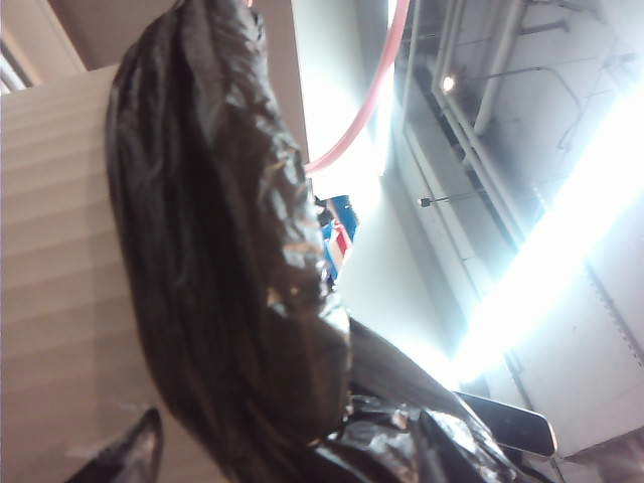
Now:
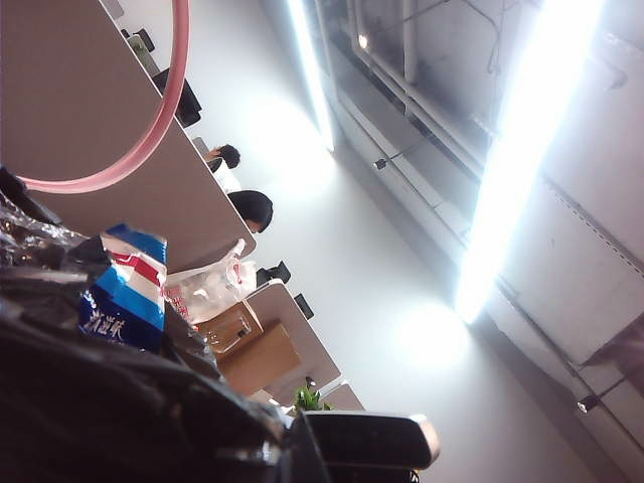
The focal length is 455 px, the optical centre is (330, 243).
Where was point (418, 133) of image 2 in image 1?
[469, 184]
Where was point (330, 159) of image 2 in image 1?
[378, 183]
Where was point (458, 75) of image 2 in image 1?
[526, 142]
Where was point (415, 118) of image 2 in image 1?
[470, 169]
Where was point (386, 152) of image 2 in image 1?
[434, 193]
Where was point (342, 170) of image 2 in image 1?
[385, 198]
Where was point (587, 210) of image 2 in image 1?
[618, 309]
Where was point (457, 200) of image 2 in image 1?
[488, 260]
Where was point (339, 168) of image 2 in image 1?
[383, 195]
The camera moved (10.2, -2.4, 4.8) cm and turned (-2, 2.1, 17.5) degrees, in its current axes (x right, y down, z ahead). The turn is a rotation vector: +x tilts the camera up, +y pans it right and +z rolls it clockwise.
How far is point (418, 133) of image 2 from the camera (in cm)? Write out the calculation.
In image 1: (469, 184)
Lens distortion: small
Without the rotation = (469, 184) rotated by (2, -2.1, -17.5) degrees = (426, 132)
Shift in x = 426 - 418 = 8 px, too small to triangulate
Estimated depth ≈ 541.4 cm
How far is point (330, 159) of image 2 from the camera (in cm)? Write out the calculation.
In image 1: (378, 183)
Lens distortion: small
Without the rotation = (378, 183) rotated by (2, -2.1, -17.5) degrees = (339, 158)
Shift in x = 339 - 330 = 9 px, too small to triangulate
Estimated depth ≈ 622.8 cm
